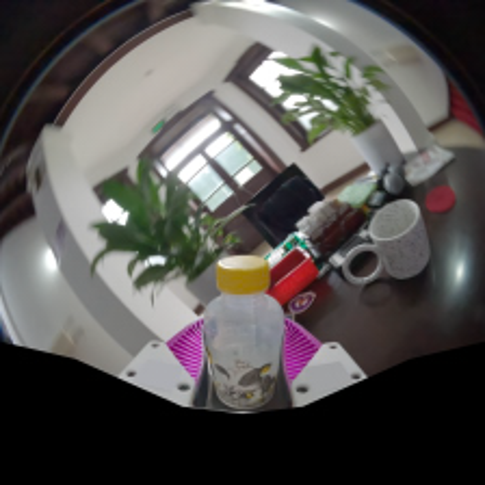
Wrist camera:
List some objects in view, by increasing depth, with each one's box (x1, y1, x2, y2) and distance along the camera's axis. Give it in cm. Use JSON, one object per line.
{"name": "round purple sticker", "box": [288, 292, 316, 314], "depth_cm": 35.8}
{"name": "red box", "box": [266, 247, 318, 305], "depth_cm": 37.5}
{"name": "black monitor", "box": [243, 165, 325, 247], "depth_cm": 94.1}

